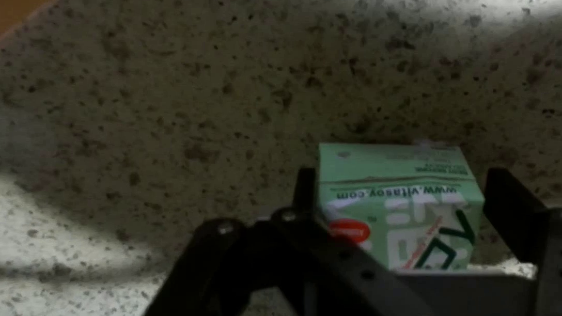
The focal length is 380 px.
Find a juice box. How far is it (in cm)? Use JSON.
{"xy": [401, 196], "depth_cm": 13.9}
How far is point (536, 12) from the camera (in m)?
0.148
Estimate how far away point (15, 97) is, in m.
0.172
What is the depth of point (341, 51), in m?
0.159
